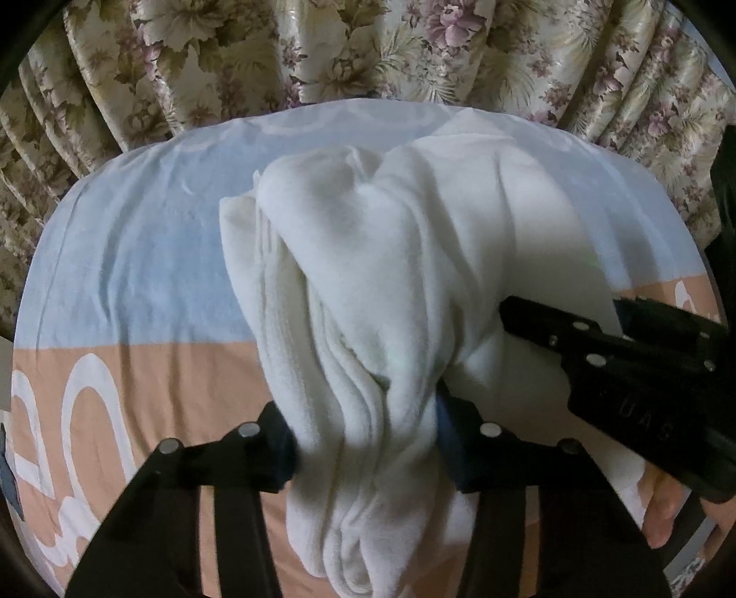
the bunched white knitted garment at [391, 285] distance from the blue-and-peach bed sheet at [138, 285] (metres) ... 0.182
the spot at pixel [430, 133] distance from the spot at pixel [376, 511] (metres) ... 0.281
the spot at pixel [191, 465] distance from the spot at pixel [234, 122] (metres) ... 0.296
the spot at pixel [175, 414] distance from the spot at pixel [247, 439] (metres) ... 0.095
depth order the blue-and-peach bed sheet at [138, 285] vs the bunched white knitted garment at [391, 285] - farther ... blue-and-peach bed sheet
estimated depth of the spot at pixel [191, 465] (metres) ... 0.058
